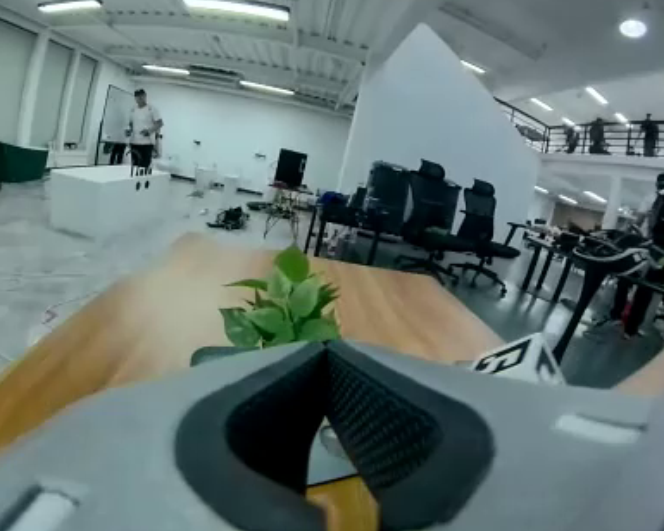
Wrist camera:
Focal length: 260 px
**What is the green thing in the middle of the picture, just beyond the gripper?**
It is a small leafy plant.

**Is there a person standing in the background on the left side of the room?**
Yes, there is.

**Tell me how far into the scene point <376, 306> sits, measured from the camera.**
75 cm

**Give the depth of the plant at <281, 309> relative to the camera.**
34 cm

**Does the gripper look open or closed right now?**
The gripper looks open, with a gap between its fingers at the bottom, though their far tips appear to meet.

